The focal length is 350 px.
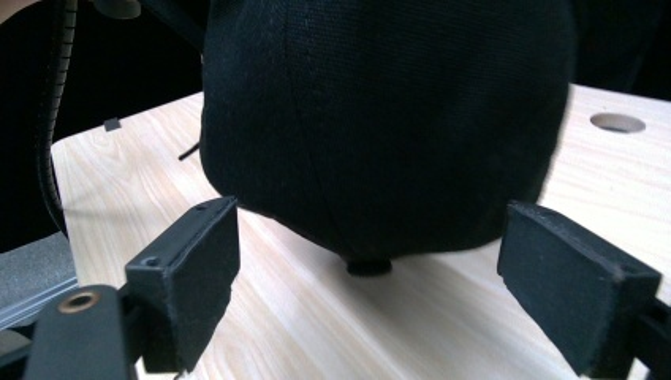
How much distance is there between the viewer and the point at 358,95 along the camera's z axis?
12.1 centimetres

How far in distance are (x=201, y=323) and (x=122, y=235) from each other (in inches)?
11.82

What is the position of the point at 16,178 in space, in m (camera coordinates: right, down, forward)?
(-0.932, -0.034, 1.000)

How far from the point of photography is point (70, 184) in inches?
16.22

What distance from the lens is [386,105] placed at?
122 mm

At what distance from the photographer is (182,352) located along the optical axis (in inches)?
2.72

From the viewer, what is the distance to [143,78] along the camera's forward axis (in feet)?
3.561

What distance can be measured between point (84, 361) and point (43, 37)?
121.0cm

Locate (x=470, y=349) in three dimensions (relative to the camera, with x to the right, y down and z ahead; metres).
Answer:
(0.079, 0.092, 0.198)

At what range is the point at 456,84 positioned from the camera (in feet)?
0.401

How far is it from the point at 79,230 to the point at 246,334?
22.9cm

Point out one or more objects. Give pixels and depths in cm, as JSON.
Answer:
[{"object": "cap", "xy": [380, 119], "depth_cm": 12.4}]

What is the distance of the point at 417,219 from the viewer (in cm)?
14.3

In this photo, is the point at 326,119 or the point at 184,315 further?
the point at 326,119

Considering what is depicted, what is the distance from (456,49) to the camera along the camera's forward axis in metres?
0.118

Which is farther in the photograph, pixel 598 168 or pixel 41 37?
pixel 41 37

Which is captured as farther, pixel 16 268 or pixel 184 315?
pixel 16 268

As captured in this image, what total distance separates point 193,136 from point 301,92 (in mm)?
397
